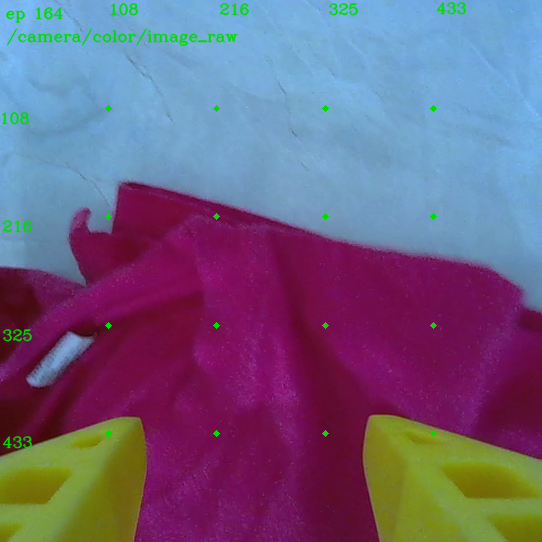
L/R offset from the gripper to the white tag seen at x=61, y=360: 7.5 centimeters to the left
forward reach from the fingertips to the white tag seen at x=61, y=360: 7.3 centimeters
